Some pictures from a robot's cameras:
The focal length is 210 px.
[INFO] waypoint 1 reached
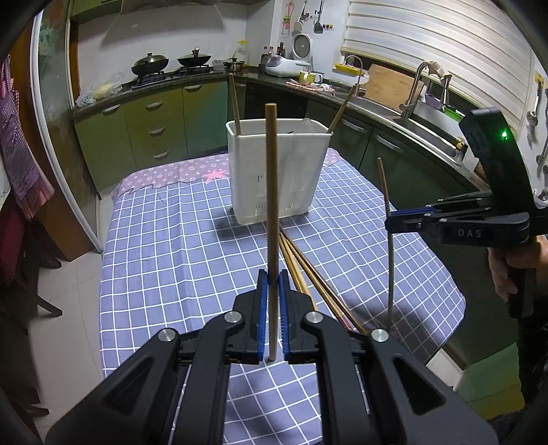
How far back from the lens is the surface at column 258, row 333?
Roughly 7.5 cm
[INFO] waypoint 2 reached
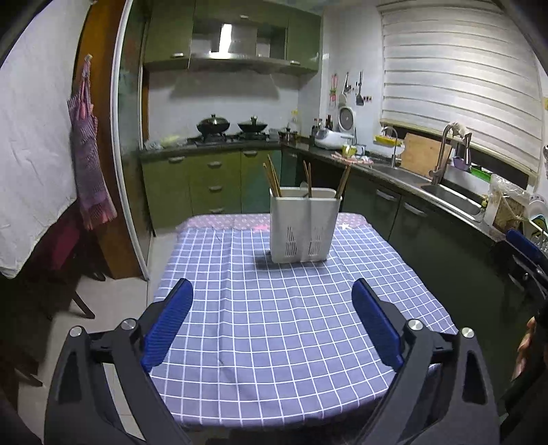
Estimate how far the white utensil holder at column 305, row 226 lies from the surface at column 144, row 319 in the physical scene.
Roughly 38.1 cm
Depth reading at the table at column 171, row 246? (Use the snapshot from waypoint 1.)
Roughly 30.2 cm
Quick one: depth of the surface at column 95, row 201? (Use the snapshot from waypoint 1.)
Roughly 123.9 cm
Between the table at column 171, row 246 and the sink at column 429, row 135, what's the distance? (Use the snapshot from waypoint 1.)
Roughly 120.6 cm
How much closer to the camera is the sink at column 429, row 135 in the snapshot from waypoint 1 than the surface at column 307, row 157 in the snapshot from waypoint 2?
75.4 cm
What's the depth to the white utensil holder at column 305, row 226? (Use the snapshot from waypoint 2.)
Roughly 43.1 cm
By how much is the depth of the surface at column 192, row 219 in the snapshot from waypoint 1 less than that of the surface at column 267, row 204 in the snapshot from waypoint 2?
179.6 cm
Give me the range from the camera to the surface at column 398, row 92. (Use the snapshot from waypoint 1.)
Roughly 94.8 cm
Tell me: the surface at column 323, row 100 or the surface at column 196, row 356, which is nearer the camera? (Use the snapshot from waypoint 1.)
The surface at column 196, row 356
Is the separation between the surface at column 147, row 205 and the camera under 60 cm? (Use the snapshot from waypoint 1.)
Yes
